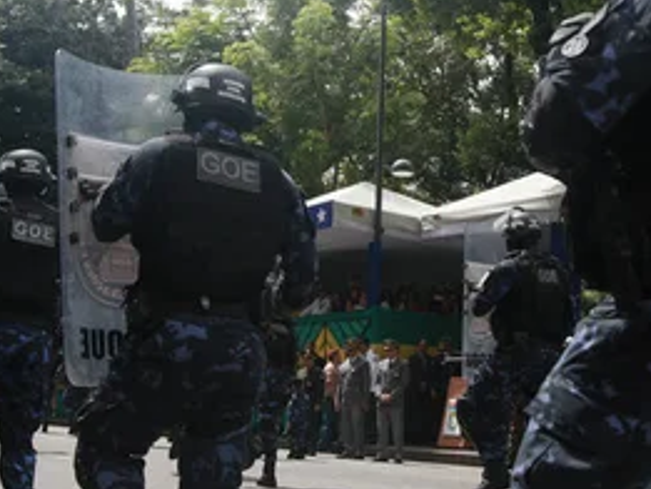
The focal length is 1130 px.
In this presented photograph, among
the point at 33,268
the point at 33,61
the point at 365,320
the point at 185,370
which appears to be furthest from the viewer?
the point at 33,61

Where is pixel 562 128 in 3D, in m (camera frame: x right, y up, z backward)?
(0.48, 0.23, -2.25)

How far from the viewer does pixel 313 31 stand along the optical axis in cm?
2786

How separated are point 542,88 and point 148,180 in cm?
195

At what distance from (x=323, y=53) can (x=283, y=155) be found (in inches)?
115

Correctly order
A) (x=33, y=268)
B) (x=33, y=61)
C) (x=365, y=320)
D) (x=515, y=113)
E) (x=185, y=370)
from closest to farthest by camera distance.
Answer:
(x=185, y=370)
(x=33, y=268)
(x=365, y=320)
(x=515, y=113)
(x=33, y=61)

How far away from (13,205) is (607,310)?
4420 mm

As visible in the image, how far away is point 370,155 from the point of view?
28.1 m

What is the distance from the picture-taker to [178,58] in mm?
31564

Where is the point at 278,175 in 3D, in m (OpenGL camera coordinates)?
(-0.17, 0.25, -4.15)

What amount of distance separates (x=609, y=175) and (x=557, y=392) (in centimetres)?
47

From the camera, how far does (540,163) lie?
8.23 ft

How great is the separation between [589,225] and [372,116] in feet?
82.3

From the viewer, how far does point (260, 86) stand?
1109 inches

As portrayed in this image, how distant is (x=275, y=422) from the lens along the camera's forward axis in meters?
11.0

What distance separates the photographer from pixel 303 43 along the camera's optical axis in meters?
27.8

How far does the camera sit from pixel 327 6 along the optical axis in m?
28.0

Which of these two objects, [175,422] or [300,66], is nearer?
[175,422]

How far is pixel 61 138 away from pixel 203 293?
1799mm

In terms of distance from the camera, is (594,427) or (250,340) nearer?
(594,427)

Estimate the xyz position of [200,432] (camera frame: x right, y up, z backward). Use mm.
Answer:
(-418, -635, -3857)

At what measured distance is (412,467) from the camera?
1503 centimetres

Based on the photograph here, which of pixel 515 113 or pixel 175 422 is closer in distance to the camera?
pixel 175 422
